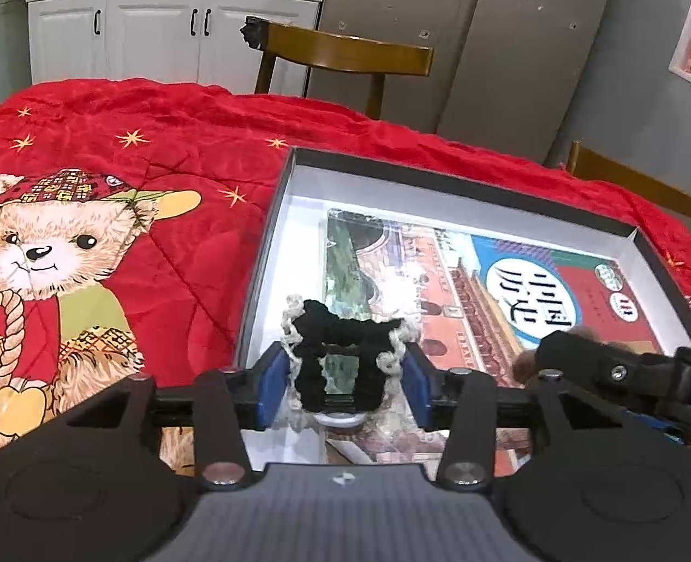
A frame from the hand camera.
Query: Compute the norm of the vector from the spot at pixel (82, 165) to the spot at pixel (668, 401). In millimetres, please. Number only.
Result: 387
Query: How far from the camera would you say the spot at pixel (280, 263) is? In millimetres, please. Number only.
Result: 232
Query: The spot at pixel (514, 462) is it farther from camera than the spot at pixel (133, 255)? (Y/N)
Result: N
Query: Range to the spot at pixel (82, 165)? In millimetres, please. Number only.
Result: 280
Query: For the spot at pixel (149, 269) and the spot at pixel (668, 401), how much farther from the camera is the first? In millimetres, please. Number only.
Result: 143
